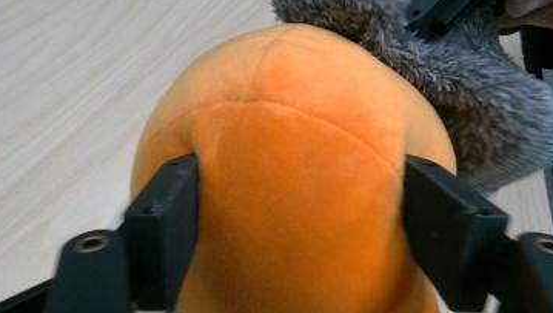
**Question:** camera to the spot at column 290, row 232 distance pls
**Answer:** About 8.4 centimeters from the camera.

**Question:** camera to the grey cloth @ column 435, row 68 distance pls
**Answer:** About 13.0 centimeters from the camera.

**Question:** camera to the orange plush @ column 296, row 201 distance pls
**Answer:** About 8.3 centimeters from the camera.

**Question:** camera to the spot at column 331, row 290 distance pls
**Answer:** About 8.3 centimeters from the camera.

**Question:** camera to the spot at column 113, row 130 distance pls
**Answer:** About 21.1 centimeters from the camera.

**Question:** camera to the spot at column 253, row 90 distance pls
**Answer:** About 8.7 centimeters from the camera.

